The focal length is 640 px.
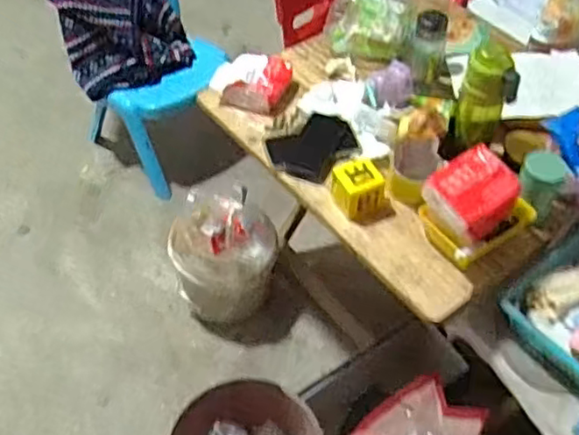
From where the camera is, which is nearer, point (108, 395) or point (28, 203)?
point (108, 395)

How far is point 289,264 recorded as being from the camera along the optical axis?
5.817ft

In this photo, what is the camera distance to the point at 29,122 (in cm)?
200.6

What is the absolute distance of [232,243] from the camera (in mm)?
1381

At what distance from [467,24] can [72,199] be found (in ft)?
3.810

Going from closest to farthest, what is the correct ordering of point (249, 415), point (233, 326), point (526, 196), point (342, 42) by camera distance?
point (526, 196), point (249, 415), point (342, 42), point (233, 326)

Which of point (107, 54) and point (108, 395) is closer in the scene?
point (108, 395)

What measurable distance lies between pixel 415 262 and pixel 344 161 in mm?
213

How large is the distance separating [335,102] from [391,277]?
1.404 feet

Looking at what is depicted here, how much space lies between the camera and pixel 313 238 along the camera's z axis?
1.725 m

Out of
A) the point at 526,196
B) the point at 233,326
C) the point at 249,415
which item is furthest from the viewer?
the point at 233,326

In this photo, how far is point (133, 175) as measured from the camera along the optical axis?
73.59 inches

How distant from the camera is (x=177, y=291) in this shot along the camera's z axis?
64.01 inches

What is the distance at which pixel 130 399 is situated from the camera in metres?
1.441

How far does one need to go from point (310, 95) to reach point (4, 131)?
45.33 inches

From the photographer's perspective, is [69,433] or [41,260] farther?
[41,260]

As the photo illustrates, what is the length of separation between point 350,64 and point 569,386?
28.97 inches

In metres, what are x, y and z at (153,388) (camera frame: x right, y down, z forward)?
(-0.306, 0.384, 1.459)

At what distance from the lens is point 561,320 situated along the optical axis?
103.7 centimetres

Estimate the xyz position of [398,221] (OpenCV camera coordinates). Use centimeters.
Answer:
(18.7, 0.7, 109.5)

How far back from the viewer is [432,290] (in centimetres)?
99.3

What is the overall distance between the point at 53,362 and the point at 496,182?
1.089 metres

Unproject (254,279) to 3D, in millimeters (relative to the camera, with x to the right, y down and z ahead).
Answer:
(-77, 137, 1429)
